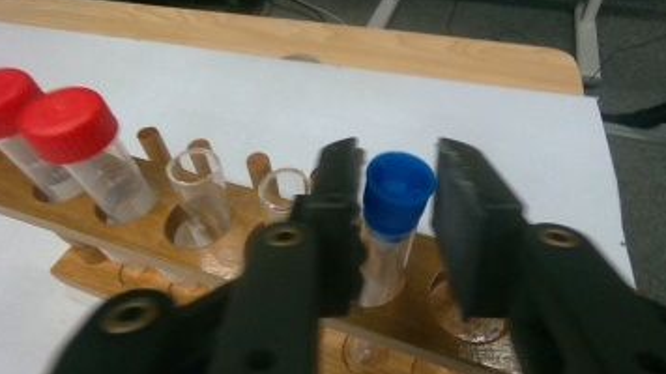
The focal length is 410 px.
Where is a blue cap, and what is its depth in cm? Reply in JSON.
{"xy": [399, 176], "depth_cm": 8.5}
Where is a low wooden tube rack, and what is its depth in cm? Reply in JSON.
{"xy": [399, 326], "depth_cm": 10.4}
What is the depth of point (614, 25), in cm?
152.2
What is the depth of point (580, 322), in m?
0.051
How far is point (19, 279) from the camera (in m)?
0.217
